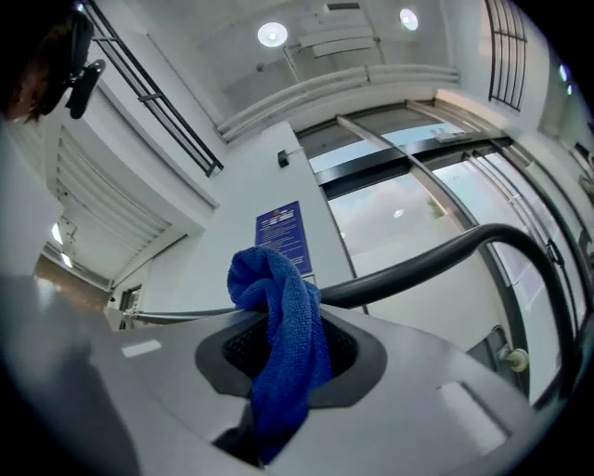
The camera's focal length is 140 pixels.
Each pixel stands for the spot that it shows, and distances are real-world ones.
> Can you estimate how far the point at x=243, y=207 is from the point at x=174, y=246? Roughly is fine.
1.06 metres
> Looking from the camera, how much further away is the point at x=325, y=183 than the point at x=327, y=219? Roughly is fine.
0.50 metres
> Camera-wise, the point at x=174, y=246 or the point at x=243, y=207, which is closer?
the point at x=243, y=207
